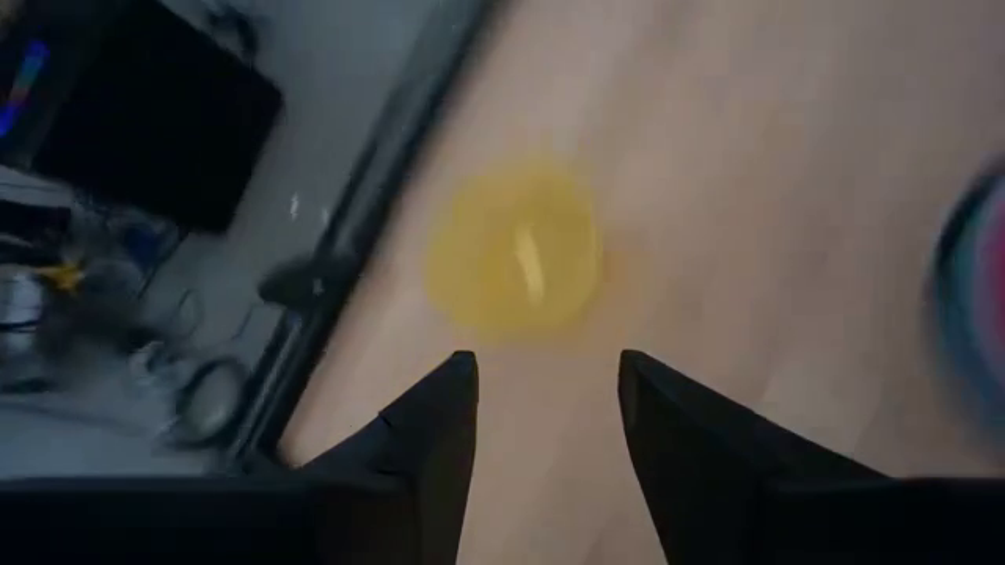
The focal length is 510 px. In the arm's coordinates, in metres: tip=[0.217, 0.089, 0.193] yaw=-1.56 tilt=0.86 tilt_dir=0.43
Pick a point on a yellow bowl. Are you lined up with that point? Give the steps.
Yellow bowl: at (514, 245)
Where the gripper would land, going straight down: (686, 454)
Offset right in the picture ≈ -0.099 m
Offset up in the picture ≈ 0.149 m
Picture right, in the arm's axes = (cos(yaw), sin(yaw)) = (cos(-1.56), sin(-1.56)) = (0.011, -1.000)
Picture up, in the arm's axes = (-sin(yaw), cos(yaw)) = (1.000, 0.011)
Move = offset right · picture right + offset up · picture up = -0.099 · (0.011, -1.000) + 0.149 · (1.000, 0.011) = (0.148, 0.101) m
Goal = tip + move = (0.217, 0.089) + (0.148, 0.101) = (0.365, 0.190) m
Distance to move = √(0.148² + 0.101²) = 0.179 m
Lined up (within 0.02 m)? 0.179 ≥ 0.02, so no
